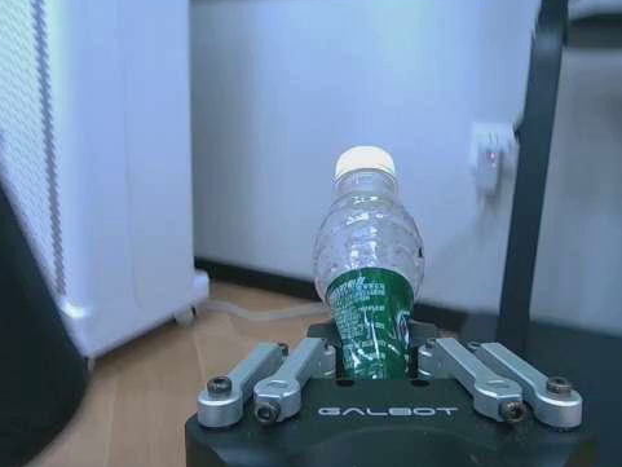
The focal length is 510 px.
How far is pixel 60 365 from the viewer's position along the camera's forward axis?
0.446m

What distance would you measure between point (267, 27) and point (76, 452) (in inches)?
34.76

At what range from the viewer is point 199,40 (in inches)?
47.59

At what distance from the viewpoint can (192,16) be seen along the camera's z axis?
1.204 meters

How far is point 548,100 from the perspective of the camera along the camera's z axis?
639mm

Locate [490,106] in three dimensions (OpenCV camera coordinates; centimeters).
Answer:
(34.0, -24.0, 92.8)

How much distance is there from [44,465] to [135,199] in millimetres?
406

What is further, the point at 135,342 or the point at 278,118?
the point at 278,118

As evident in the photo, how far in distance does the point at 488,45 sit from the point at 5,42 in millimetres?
782

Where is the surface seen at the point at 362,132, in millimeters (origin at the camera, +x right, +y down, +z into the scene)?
(111, -214, 1063)

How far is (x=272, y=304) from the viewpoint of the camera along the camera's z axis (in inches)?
46.98

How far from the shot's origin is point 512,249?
668 mm

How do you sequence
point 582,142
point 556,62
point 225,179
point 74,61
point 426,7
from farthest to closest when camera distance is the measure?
point 225,179 → point 426,7 → point 582,142 → point 74,61 → point 556,62

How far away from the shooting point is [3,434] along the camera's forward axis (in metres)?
0.409

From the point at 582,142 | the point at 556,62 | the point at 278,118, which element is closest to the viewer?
the point at 556,62

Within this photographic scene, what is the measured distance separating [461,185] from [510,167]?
104mm

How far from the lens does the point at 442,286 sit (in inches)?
41.33

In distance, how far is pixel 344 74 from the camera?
1053 millimetres

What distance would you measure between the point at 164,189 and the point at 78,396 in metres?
0.524

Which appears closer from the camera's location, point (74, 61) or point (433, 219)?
point (74, 61)

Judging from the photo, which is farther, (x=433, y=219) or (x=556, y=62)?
(x=433, y=219)

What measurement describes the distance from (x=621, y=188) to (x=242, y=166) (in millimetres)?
810

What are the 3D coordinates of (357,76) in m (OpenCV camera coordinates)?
(0.098, -0.327, 1.042)
